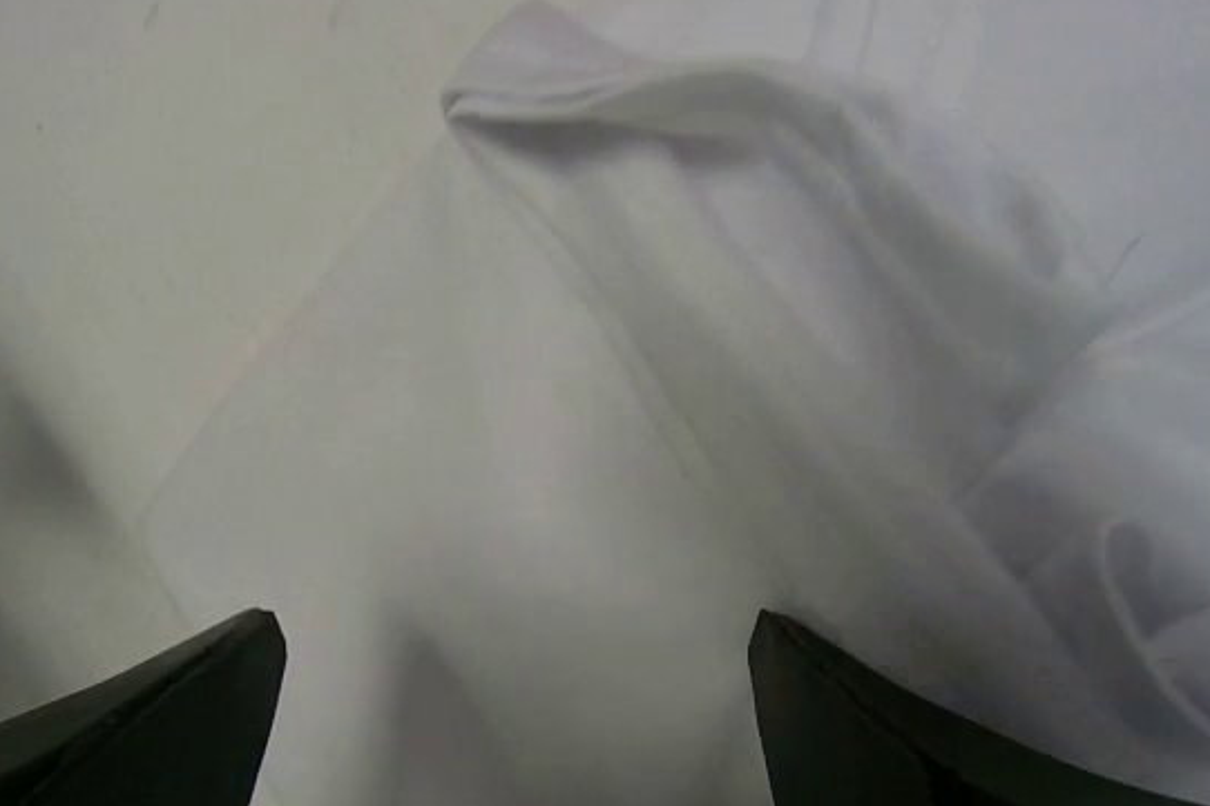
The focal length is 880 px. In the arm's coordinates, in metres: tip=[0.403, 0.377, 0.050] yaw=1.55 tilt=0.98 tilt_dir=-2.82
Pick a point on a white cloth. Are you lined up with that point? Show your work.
White cloth: at (708, 344)
Where the gripper would land if lowered vertically: (591, 618)
Offset right in the picture ≈ 0.025 m
Offset up in the picture ≈ 0.053 m
Picture right, in the arm's axes = (cos(yaw), sin(yaw)) = (cos(1.55), sin(1.55)) = (0.021, 1.000)
Picture up, in the arm's axes = (-sin(yaw), cos(yaw)) = (-1.000, 0.021)
Move = offset right × picture right + offset up × picture up = 0.025 × (0.021, 1.000) + 0.053 × (-1.000, 0.021) = (-0.052, 0.026) m
Target = tip + move = (0.403, 0.377) + (-0.052, 0.026) = (0.351, 0.403) m
Distance to move = √((-0.052)² + 0.026²) = 0.058 m
Lined up (within 0.02 m)? 0.058 ≥ 0.02, so no
